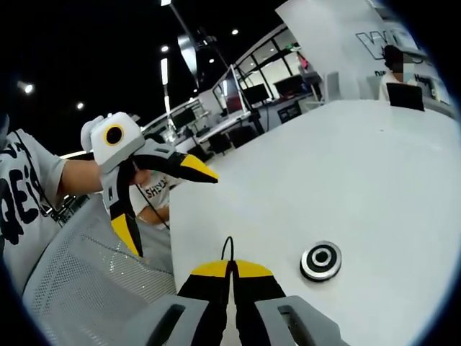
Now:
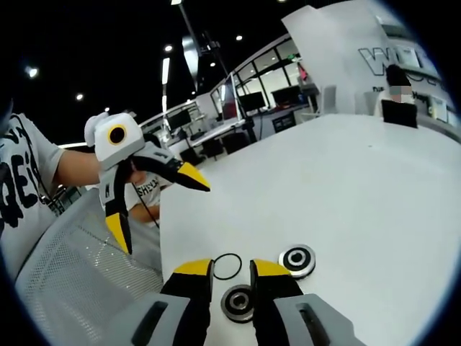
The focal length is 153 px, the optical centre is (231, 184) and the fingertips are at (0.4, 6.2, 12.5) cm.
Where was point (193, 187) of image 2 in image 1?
[199, 179]
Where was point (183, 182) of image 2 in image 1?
[187, 175]
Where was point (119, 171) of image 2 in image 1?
[121, 173]
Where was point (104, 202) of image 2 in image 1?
[108, 206]
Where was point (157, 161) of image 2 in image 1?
[159, 157]
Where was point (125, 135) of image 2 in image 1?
[123, 135]
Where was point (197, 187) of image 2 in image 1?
[203, 179]
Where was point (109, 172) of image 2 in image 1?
[110, 175]
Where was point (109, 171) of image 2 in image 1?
[111, 174]
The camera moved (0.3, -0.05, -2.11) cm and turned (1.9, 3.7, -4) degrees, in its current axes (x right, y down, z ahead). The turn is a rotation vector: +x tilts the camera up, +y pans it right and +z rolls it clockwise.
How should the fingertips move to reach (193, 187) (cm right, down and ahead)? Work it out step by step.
Same point in image 1: (199, 179)
Lens distortion: small
Corrected for the turn = (199, 179) rotated by (-1.9, -3.7, 4) degrees = (189, 181)
Parallax in y = 181 - 187 = -6 px, too small to triangulate
Estimated depth ≈ 18.7 cm
Right of the camera ≈ -4.8 cm
Down from the camera ≈ 0.4 cm
Offset = (right, down, depth) - fingertips = (-4.8, 0.4, 18.7) - (0.4, 6.2, 12.5) = (-5.2, -5.8, 6.2) cm
Between the fingers? no
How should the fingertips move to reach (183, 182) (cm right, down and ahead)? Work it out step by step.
Same point in image 1: (187, 175)
Lens distortion: small
Corrected for the turn = (187, 175) rotated by (-1.9, -3.7, 4) degrees = (177, 176)
Parallax in x = 177 - 183 = -6 px, too small to triangulate
Estimated depth ≈ 19.1 cm
Right of the camera ≈ -6.3 cm
Down from the camera ≈ -0.2 cm
Offset = (right, down, depth) - fingertips = (-6.3, -0.2, 19.1) - (0.4, 6.2, 12.5) = (-6.7, -6.4, 6.6) cm
Between the fingers? no
